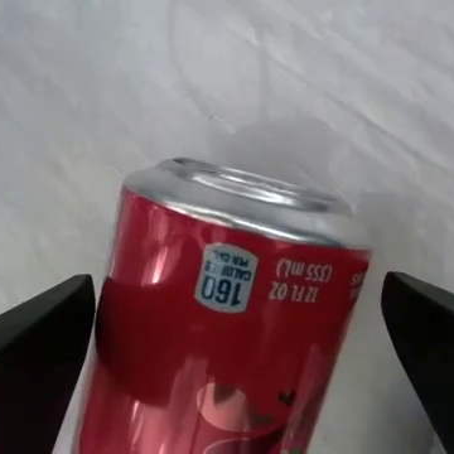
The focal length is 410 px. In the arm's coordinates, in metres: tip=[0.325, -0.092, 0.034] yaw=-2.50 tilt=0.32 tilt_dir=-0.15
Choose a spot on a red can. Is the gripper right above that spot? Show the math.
Red can: pixel (225, 333)
Going straight down, the gripper lands at: (242, 296)
Error right in the picture ≈ 0.001 m
Error up in the picture ≈ 0.001 m
Picture right, in the arm's axes = (cos(yaw), sin(yaw)) = (cos(-2.50), sin(-2.50)) = (-0.801, -0.598)
Picture up, in the arm's axes = (-sin(yaw), cos(yaw)) = (0.598, -0.801)
Move = error right * picture right + error up * picture up = 0.001 * (-0.801, -0.598) + 0.001 * (0.598, -0.801) = (0.000, -0.001) m
Target = tip + move = (0.325, -0.092) + (0.000, -0.001) = (0.325, -0.093) m
Distance to move = sqrt(0.000^2 + (-0.001)^2) = 0.001 m
Lined up (within 0.02 m)? 0.001 < 0.02, so yes
